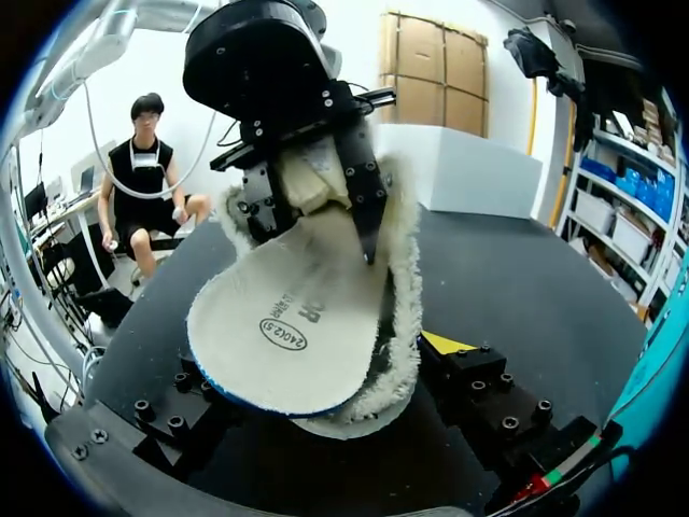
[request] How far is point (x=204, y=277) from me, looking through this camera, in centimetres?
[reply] 18.2 cm
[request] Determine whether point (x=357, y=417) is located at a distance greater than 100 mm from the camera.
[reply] no
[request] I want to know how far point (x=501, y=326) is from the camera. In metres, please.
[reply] 0.146 m
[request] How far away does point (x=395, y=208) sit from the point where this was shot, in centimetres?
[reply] 11.3 cm
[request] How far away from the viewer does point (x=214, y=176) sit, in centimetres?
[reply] 135.5 cm
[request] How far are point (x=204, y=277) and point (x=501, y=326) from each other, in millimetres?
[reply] 261 mm
